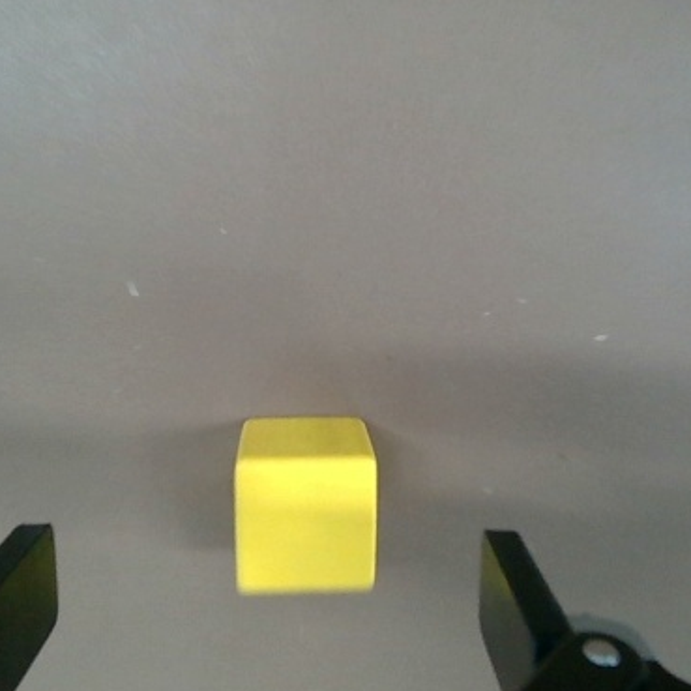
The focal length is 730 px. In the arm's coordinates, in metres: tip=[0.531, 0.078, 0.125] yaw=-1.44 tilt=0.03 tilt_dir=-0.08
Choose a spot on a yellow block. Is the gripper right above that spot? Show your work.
Yellow block: at (304, 469)
Going straight down, the gripper lands at: (292, 399)
Offset right in the picture ≈ 0.006 m
Offset up in the picture ≈ -0.009 m
Picture right, in the arm's axes = (cos(yaw), sin(yaw)) = (cos(-1.44), sin(-1.44)) = (0.130, -0.991)
Picture up, in the arm's axes = (-sin(yaw), cos(yaw)) = (0.991, 0.130)
Move = offset right × picture right + offset up × picture up = 0.006 × (0.130, -0.991) + (-0.009) × (0.991, 0.130) = (-0.008, -0.007) m
New position = tip + move = (0.531, 0.078) + (-0.008, -0.007) = (0.523, 0.071) m
Distance to move = √((-0.008)² + (-0.007)²) = 0.011 m
Lined up (within 0.02 m)? 0.011 < 0.02, so yes
